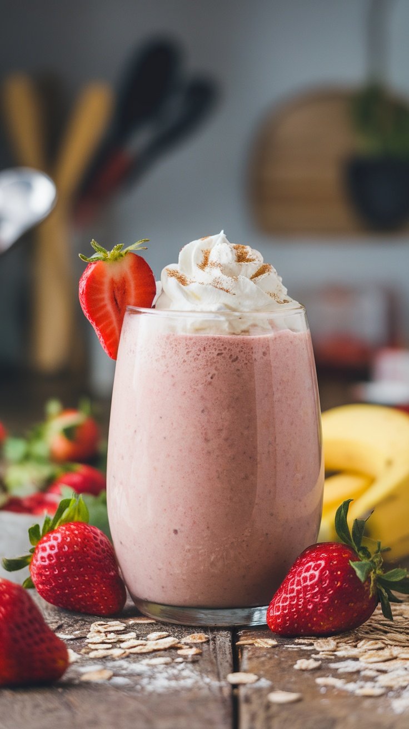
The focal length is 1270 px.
Looking at the picture, what's the actual width of the halved strawberry at pixel (x=114, y=290)? Tell me briefly.
The halved strawberry at pixel (x=114, y=290): about 2.6 cm.

What width must the gripper clear to close on the whole red strawberry at pixel (x=334, y=585)? Tell me briefly.
Maybe 3.0 cm.

how wide would u say the glass of smoothie at pixel (x=215, y=439) is
Tell me briefly.
Around 7.2 cm, I'd say.

Okay, and how long is the glass of smoothie at pixel (x=215, y=439)? Tell me briefly.
Approximately 13.3 cm.

